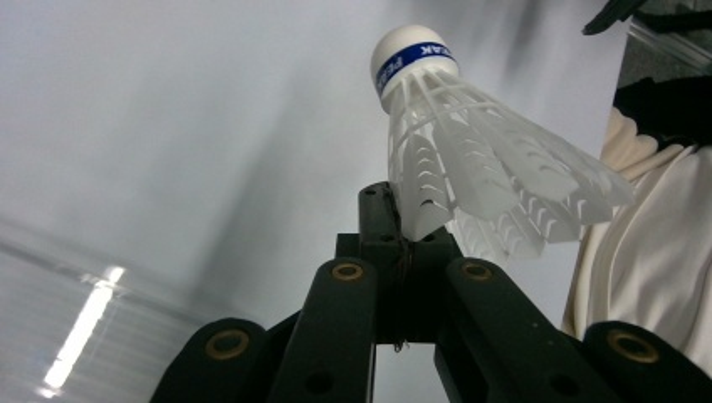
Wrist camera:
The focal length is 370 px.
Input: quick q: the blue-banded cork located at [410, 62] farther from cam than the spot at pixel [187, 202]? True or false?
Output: False.
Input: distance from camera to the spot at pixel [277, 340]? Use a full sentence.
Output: The camera is separated from the spot at pixel [277, 340] by 6.5 cm.
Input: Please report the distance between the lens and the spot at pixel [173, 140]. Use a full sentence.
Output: By my estimate, the spot at pixel [173, 140] is 23.6 cm from the camera.
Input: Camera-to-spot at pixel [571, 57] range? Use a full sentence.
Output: The distance between the lens and the spot at pixel [571, 57] is 31.0 cm.
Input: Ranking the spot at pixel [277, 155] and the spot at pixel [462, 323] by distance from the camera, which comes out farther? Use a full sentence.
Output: Between the spot at pixel [277, 155] and the spot at pixel [462, 323], the one lying at greater depth is the spot at pixel [277, 155].
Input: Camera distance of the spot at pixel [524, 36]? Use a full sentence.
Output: The spot at pixel [524, 36] appears at a camera distance of 30.5 cm.
